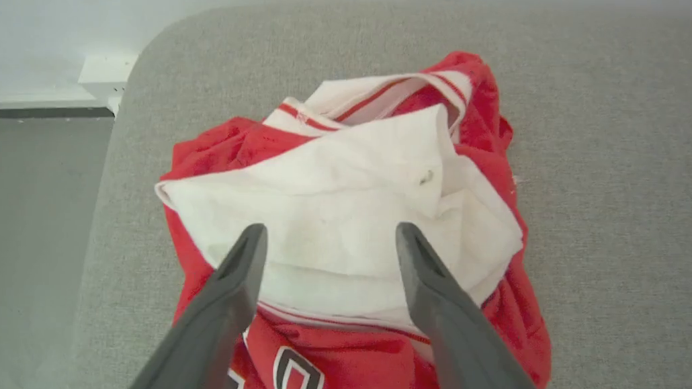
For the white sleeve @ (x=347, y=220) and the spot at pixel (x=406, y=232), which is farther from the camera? the white sleeve @ (x=347, y=220)
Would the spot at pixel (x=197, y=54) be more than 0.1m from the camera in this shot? yes
